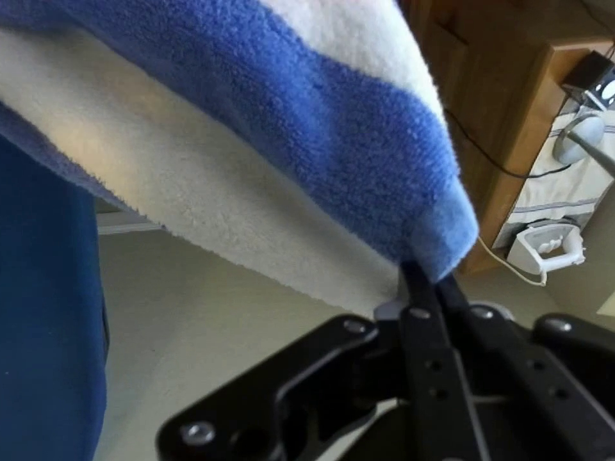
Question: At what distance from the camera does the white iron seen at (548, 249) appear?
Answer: 1168 mm.

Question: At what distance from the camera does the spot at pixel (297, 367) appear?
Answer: 103 mm.

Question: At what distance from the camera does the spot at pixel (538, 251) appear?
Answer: 1158 mm.

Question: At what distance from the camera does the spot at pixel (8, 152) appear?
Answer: 436 mm.

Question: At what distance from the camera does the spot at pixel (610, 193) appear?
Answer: 1184 mm.

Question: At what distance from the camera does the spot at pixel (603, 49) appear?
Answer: 921 mm.

